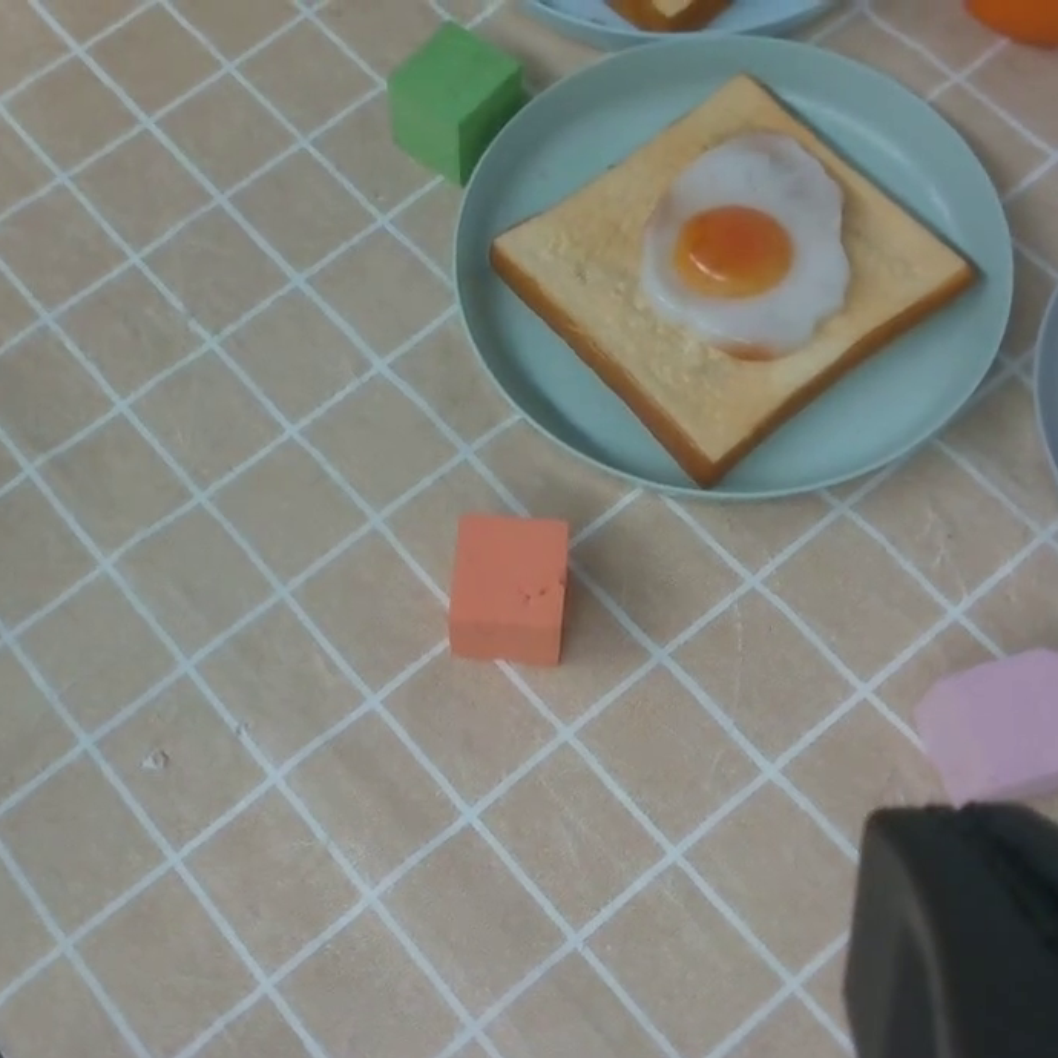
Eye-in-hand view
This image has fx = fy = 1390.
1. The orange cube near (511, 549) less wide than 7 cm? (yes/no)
yes
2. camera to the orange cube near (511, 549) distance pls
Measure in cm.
42.3
